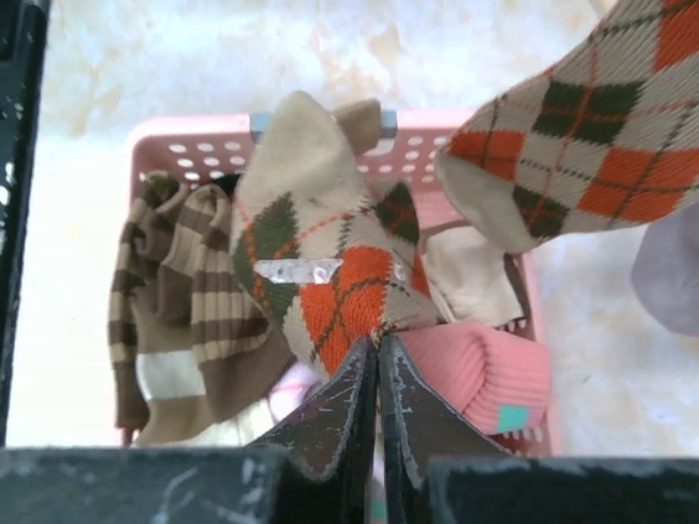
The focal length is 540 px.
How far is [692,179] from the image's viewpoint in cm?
17.2

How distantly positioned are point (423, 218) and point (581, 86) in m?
0.198

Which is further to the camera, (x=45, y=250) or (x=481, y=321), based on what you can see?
(x=45, y=250)

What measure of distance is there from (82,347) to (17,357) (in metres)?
0.037

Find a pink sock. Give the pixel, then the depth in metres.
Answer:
[488,371], 0.260 metres

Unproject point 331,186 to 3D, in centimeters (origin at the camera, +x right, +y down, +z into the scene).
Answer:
(-0.5, -2.4, 17.5)

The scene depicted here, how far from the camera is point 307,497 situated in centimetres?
4.2

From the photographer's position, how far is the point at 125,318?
25.4 cm

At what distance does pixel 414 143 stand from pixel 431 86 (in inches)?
4.44

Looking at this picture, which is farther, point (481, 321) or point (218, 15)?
point (218, 15)

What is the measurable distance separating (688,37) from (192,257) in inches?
8.88

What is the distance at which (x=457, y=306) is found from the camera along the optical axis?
0.293m

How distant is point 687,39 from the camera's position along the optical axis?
0.439 feet

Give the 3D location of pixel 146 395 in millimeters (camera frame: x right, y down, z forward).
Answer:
(-90, 60, 246)

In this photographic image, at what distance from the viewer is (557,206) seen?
0.718ft

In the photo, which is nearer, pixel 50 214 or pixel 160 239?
pixel 160 239

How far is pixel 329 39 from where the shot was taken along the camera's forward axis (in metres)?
0.408

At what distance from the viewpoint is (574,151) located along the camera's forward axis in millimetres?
188
